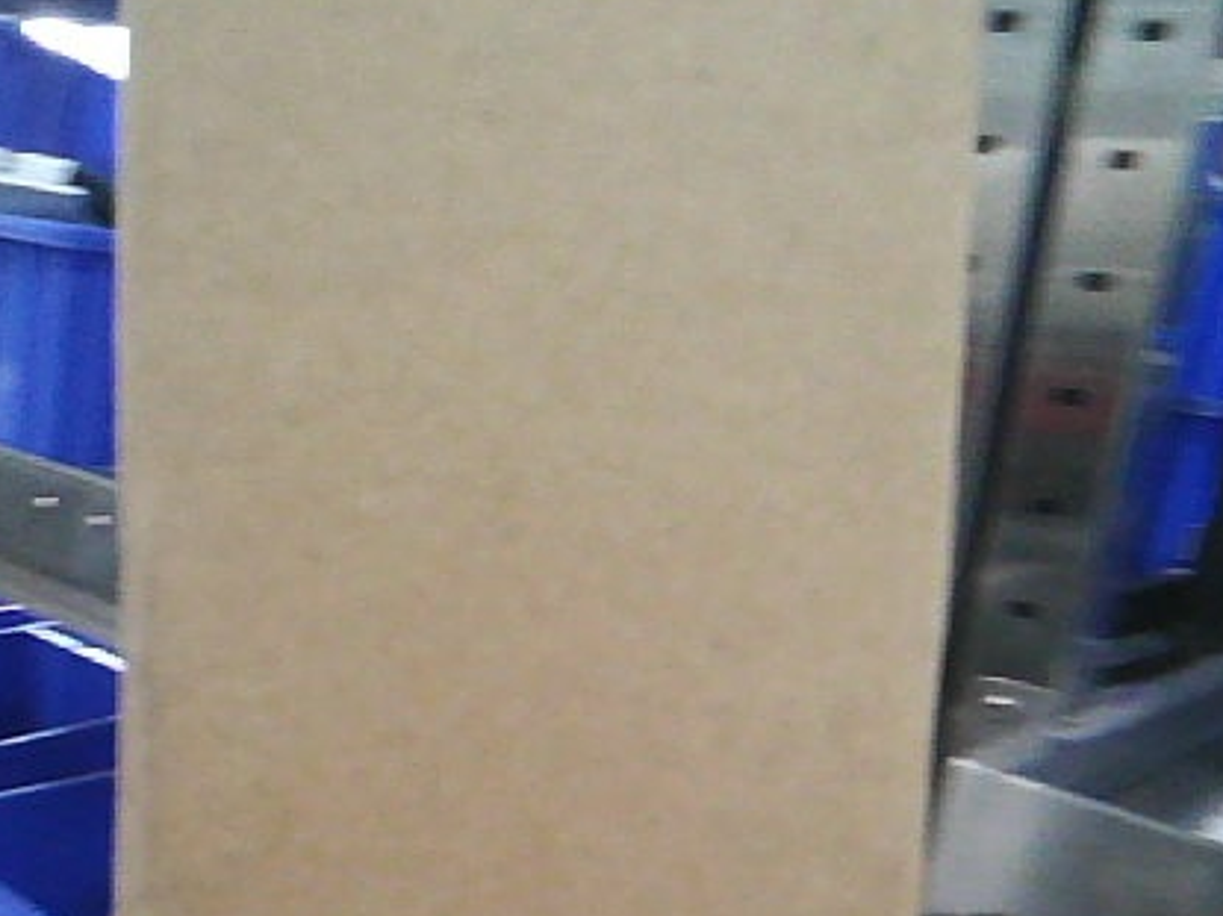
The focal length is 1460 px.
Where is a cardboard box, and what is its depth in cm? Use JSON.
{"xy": [543, 552], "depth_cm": 8.1}
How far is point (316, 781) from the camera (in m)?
0.082
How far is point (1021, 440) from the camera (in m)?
0.655
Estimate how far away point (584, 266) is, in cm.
8.0
